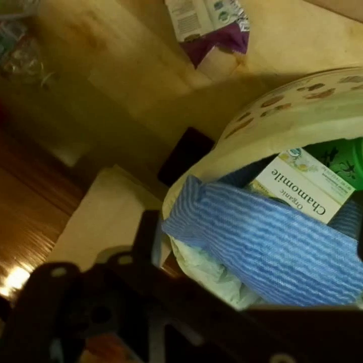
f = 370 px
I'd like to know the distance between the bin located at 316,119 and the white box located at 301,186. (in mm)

96 millimetres

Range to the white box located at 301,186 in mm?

358 millimetres

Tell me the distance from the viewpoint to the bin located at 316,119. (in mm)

279 millimetres

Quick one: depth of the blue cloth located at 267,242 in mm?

309 millimetres

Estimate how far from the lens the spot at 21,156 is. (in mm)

464 millimetres

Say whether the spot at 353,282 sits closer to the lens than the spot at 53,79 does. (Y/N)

Y

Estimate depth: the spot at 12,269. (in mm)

540 millimetres

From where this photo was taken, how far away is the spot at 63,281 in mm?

103 millimetres

